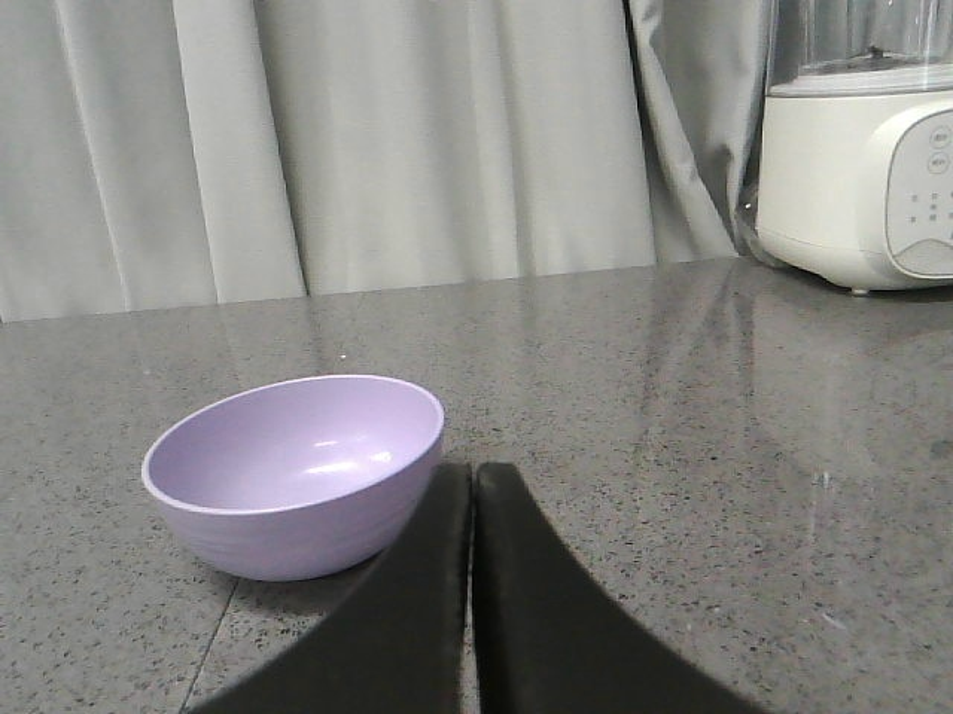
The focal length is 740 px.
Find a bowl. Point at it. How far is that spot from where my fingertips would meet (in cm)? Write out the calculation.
Where the fingertips would meet: pixel (474, 521), depth ≈ 12.0 cm
Bowl: pixel (295, 469), depth ≈ 38.7 cm
Forward = object depth − fingertip depth = 38.7 − 12.0 = 26.7 cm
Right of the fingertips ≈ -9.3 cm
Down from the fingertips ≈ 3.9 cm
Distance = √(forward² + right² + down²) = √(26.7² + (-9.3)² + 3.9²) = 28.5 cm
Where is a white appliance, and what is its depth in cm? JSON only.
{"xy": [862, 165], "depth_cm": 58.2}
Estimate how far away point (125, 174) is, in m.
0.755
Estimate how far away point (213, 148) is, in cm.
74.6
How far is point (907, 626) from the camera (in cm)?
27.4
